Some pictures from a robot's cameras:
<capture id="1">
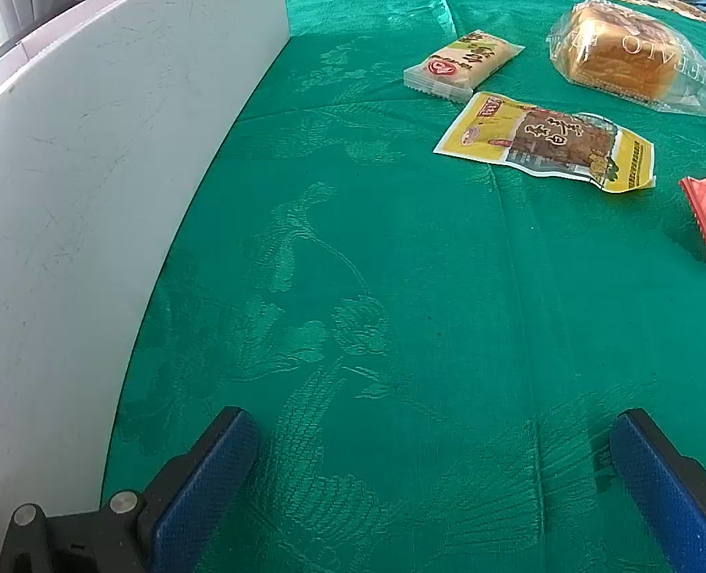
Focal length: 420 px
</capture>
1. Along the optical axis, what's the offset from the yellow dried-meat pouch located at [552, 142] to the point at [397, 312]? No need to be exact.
-0.03 m.
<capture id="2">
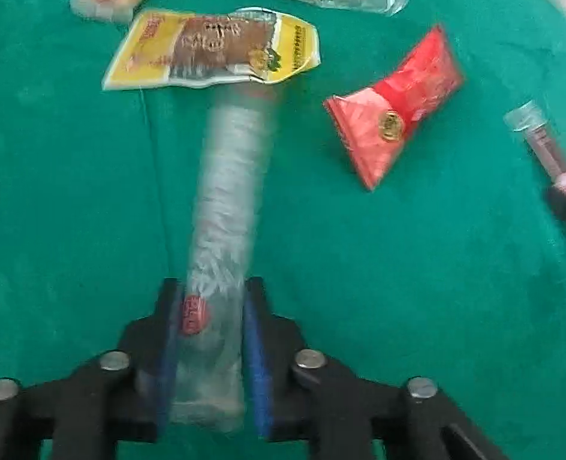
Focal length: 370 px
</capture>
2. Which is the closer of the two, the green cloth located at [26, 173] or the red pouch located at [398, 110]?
I'd say the green cloth.
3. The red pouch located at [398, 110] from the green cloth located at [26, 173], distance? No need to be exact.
Estimated: 0.17 m.
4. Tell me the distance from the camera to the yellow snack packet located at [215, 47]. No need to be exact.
The camera is 0.17 m from the yellow snack packet located at [215, 47].
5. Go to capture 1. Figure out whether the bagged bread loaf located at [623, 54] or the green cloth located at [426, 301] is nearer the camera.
The green cloth, it seems.
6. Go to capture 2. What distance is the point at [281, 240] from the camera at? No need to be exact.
It's roughly 0.15 m from the lens.
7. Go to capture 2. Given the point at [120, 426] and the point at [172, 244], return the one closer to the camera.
The closer one is the point at [120, 426].
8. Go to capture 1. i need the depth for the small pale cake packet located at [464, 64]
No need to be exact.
About 0.21 m.
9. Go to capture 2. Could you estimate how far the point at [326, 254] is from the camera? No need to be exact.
Close to 0.15 m.
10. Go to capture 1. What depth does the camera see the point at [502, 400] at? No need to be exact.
Looks like 0.11 m.
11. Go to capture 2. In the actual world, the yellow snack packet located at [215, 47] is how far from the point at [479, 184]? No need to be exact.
It's about 0.16 m.
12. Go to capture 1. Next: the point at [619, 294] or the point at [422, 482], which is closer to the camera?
The point at [422, 482] is closer to the camera.
